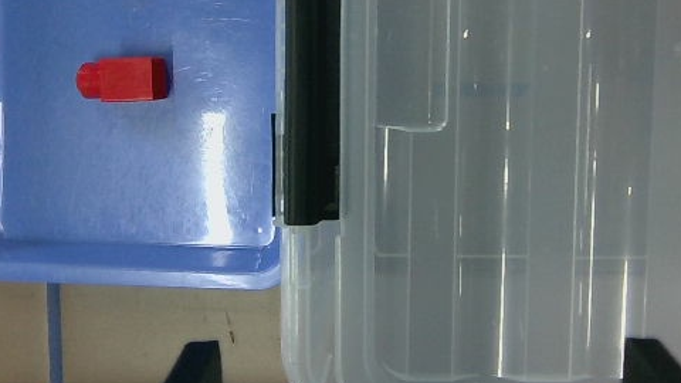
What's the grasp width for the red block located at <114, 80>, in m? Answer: That'd be about 0.030 m.
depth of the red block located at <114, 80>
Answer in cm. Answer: Approximately 46.2 cm.
